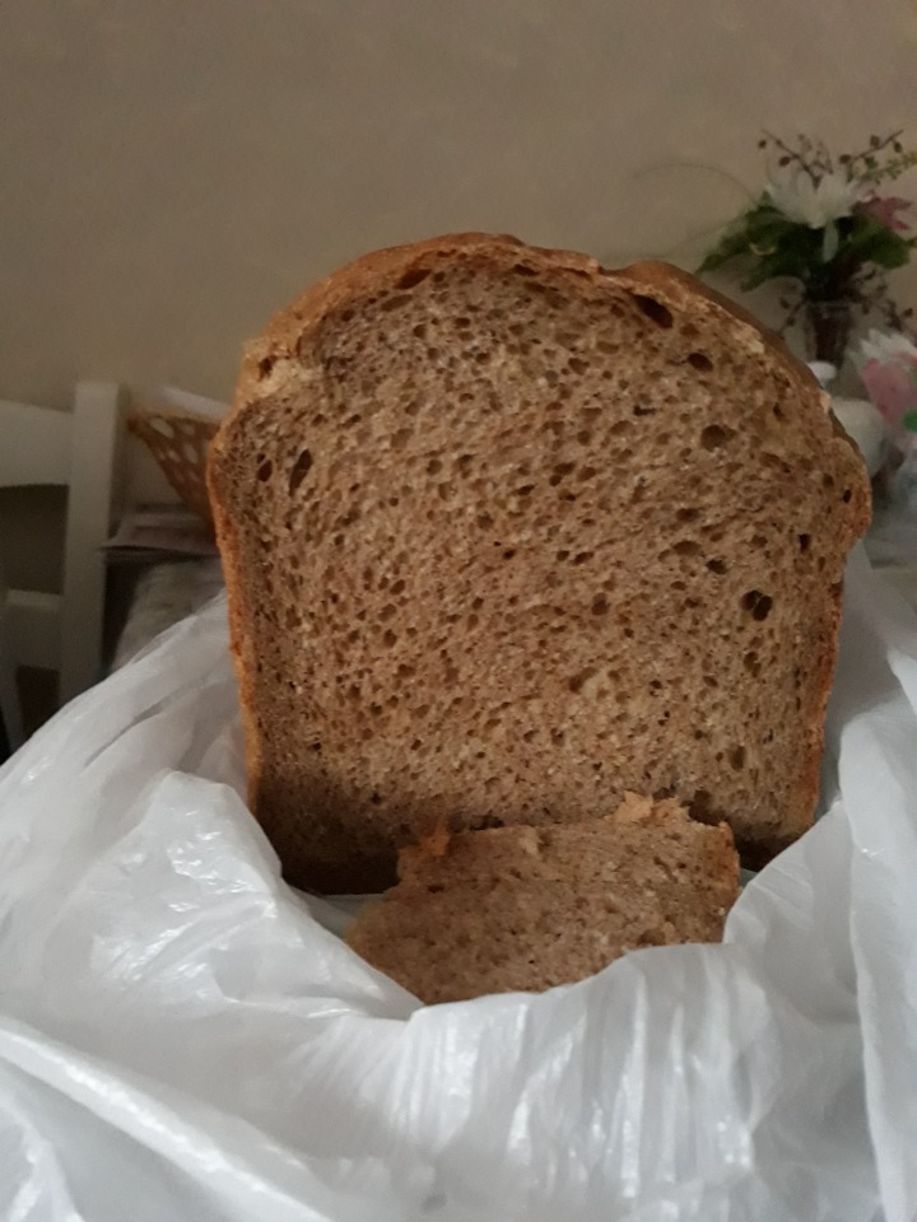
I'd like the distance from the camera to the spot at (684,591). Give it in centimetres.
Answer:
50.3 centimetres.
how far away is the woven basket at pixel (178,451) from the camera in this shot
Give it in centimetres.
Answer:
83.1 centimetres.
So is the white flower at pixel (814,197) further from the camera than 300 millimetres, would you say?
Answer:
Yep.
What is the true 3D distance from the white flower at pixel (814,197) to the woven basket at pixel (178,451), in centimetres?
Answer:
40.1 centimetres.
